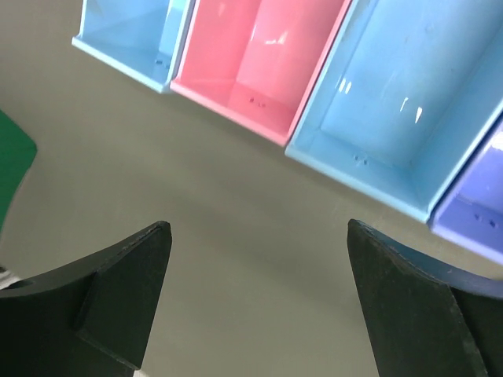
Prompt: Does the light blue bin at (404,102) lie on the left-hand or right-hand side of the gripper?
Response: right

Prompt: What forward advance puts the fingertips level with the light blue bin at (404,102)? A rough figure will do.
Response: 4 in

